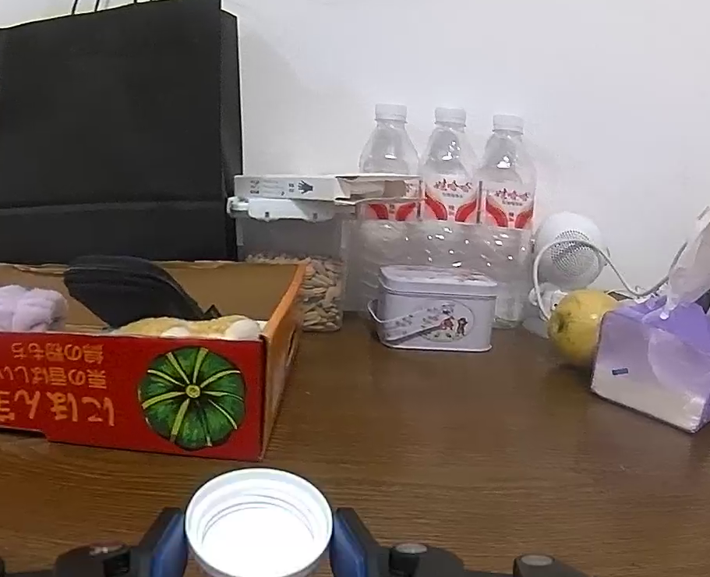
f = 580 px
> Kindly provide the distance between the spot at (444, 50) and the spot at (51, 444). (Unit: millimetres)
545 mm
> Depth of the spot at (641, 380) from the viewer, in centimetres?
40.4 cm
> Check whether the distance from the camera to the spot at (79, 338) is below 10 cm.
No
